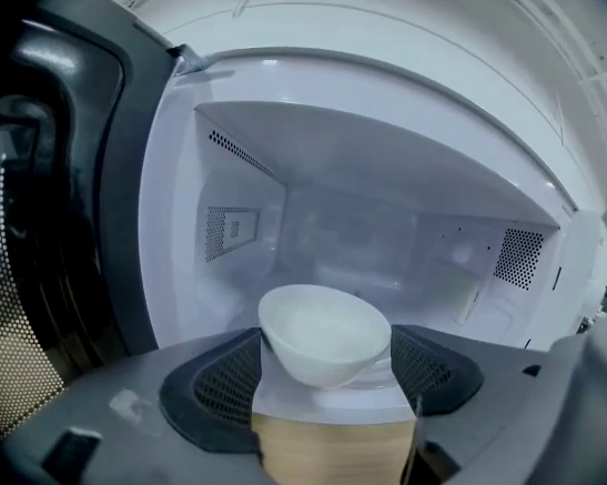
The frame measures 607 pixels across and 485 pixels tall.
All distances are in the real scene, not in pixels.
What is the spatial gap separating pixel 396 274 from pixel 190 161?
0.366 meters

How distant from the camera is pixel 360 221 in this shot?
0.301 m

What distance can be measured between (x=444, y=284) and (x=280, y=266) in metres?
0.285

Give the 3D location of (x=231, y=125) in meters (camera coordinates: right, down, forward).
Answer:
(-0.045, -0.070, 0.087)

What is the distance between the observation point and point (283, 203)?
30.0 centimetres

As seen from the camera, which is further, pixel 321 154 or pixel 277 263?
pixel 277 263

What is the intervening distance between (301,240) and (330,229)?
0.059m

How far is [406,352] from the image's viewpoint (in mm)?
63

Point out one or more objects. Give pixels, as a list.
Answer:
- bowl (324, 334)

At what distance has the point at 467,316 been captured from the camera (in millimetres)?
146

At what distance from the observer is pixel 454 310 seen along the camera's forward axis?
0.169 meters

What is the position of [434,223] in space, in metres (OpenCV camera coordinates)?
(0.230, -0.035, 0.243)

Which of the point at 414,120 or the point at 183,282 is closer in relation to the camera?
the point at 414,120

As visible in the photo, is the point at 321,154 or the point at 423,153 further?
the point at 321,154

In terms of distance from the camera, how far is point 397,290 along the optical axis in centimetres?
30.6

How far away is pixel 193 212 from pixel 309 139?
8.1 centimetres

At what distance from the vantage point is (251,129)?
0.091m

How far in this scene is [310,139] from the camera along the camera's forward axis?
0.095 m
